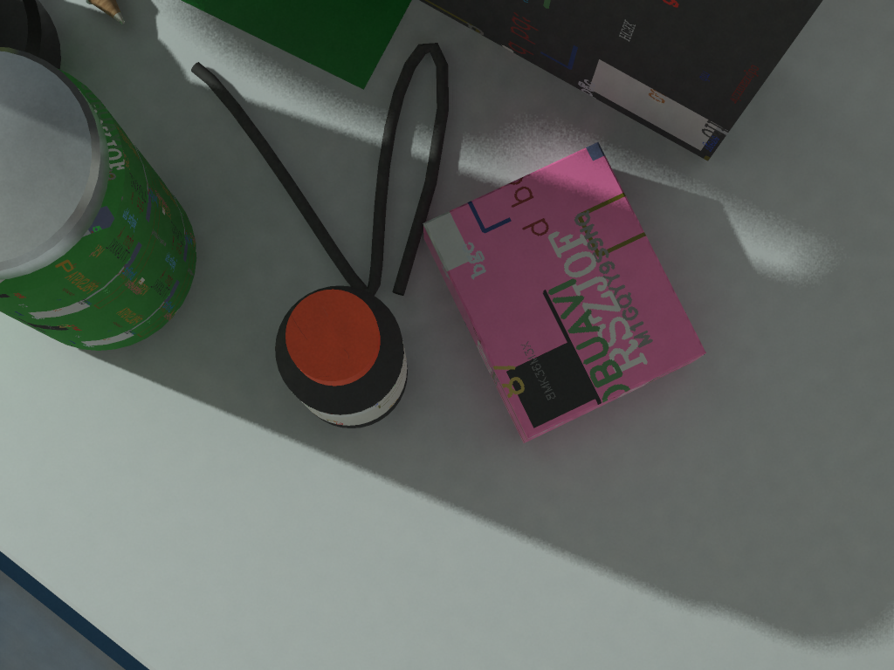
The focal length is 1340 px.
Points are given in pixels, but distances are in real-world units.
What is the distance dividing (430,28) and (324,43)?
0.145 feet

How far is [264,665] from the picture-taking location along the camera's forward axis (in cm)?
51.3

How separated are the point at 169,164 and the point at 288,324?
0.467 feet

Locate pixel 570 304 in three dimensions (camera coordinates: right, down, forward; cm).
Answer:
(4.7, -1.2, 50.6)

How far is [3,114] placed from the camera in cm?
39.1

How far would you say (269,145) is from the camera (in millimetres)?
540

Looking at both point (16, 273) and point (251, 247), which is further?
point (251, 247)

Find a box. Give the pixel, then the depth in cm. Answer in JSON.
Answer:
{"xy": [561, 291], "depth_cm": 50.7}

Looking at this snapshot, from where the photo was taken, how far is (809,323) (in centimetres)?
53.4

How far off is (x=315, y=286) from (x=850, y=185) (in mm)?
220

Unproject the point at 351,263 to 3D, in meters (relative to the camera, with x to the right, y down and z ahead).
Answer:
(-0.038, -0.029, 0.537)

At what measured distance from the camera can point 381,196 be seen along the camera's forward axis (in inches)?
21.10

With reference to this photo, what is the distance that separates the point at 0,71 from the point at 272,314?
0.552 ft

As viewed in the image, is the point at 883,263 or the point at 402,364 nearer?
the point at 402,364

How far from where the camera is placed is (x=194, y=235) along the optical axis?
53.2cm

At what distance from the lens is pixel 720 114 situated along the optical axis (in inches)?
19.39

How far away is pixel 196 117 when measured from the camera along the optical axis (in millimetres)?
545

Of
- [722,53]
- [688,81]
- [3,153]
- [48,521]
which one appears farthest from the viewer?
[48,521]
